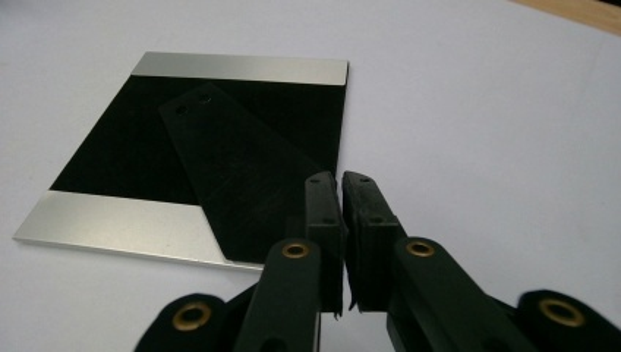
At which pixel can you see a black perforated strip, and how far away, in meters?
[235, 176], 0.179 meters

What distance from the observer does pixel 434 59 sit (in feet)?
0.81

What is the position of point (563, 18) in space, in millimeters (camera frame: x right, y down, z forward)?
(220, -137, 274)

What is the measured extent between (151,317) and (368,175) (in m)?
0.13

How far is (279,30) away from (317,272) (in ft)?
0.84

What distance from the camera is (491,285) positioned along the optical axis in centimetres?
15.0

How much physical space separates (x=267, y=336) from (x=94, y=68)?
11.06 inches

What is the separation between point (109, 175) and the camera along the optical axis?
0.18 meters

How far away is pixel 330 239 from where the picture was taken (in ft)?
0.24

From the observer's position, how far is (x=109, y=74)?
242mm

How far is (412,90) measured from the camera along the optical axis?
22.6 cm

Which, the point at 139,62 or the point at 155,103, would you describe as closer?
the point at 155,103

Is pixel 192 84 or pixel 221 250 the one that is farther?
pixel 192 84

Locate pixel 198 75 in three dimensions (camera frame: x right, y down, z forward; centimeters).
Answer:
(-8.3, -7.4, 23.5)

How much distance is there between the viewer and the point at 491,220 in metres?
0.17

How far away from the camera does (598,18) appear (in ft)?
0.88

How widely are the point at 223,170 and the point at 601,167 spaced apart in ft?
0.72

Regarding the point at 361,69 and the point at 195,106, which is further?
the point at 361,69
